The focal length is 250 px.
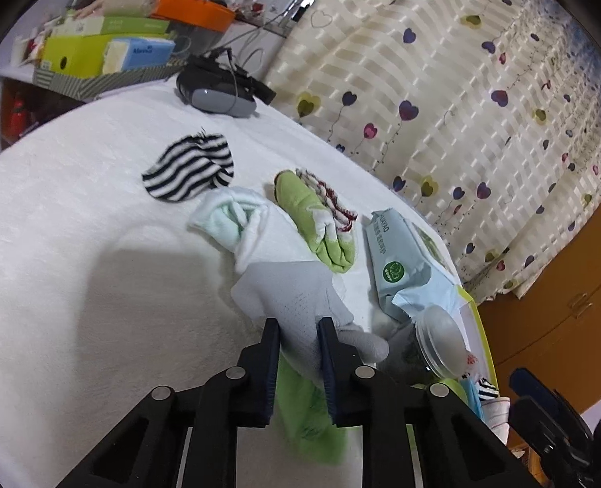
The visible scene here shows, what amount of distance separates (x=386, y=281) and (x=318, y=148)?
0.32m

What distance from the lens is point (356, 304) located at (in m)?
0.22

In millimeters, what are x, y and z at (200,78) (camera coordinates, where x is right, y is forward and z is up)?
(-149, 289, 256)

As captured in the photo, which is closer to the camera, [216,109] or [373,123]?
[216,109]

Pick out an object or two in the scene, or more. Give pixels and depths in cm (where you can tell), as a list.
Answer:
- matt grey knitted glove [297, 305]: 11.0 cm
- white fleecy table cover [78, 229]

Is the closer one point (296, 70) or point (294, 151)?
point (294, 151)

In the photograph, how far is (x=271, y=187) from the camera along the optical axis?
0.901 feet

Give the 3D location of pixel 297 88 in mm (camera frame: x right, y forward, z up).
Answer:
(-5, 542, 403)

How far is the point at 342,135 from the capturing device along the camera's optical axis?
0.64 m

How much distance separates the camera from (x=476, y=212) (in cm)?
76.7

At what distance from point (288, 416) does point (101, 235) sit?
166 millimetres

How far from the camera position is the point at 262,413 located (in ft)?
0.20

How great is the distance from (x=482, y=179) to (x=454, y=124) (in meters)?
0.27

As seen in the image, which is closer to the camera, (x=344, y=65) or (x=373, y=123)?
(x=344, y=65)

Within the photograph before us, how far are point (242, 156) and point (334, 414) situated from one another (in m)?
0.29

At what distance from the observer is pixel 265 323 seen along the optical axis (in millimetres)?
109

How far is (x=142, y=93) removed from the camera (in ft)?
0.90

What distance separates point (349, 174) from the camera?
457mm
